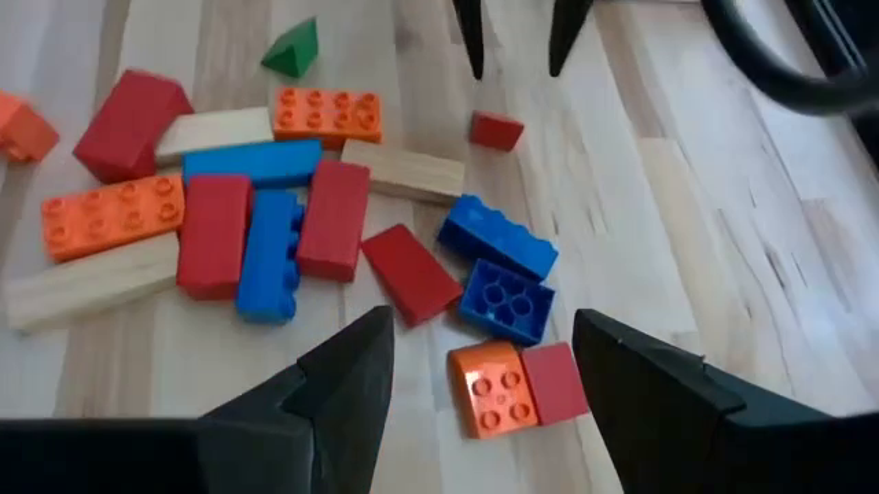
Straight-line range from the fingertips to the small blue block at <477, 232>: 13.9 centimeters.
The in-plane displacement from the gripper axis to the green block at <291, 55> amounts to 11.0 centimeters left and 7.3 centimeters up.
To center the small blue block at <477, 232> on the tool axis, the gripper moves 0.6 centimeters right and 2.1 centimeters down.
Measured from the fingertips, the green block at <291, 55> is 25.1 centimeters away.
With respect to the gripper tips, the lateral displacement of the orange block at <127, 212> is 17.2 centimeters left.
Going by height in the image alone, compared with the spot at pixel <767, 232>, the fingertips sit lower.
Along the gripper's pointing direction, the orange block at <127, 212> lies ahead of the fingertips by 12.0 centimeters.
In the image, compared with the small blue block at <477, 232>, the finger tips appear lower.
